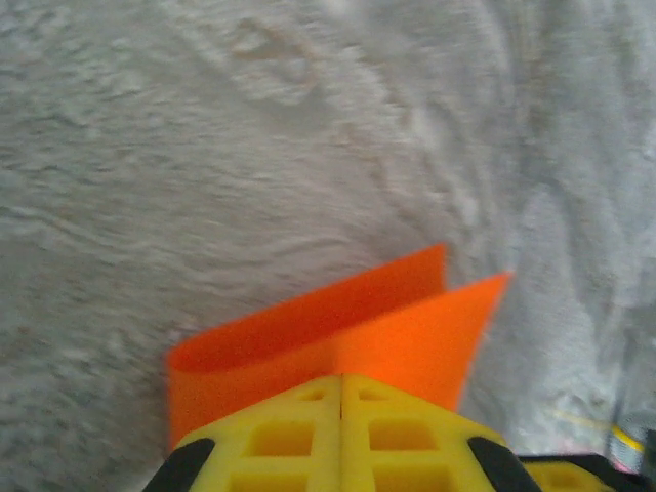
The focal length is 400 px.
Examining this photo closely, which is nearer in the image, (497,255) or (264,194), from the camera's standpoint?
(264,194)

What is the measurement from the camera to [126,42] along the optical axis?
6.9 cm

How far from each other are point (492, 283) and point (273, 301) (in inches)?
4.15

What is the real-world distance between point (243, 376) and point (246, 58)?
0.229 ft

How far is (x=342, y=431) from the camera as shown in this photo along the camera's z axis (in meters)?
0.065

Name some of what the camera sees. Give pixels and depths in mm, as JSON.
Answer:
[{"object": "paper", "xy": [308, 332], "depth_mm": 104}]

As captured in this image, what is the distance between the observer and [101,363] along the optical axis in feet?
0.243

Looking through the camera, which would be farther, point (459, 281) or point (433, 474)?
point (459, 281)

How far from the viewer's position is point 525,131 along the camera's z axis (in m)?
0.164

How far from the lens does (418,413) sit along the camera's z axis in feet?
0.232

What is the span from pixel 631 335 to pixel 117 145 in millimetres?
401

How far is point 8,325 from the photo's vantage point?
0.211 feet

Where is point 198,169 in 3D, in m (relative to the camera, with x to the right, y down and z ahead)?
(-0.027, -0.015, 0.080)

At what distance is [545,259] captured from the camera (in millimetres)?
197

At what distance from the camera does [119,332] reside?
0.247 ft

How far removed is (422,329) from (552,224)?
10.4 cm

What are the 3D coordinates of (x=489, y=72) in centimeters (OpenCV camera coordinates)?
(5.5, -6.2, 14.1)

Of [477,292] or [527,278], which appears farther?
[527,278]
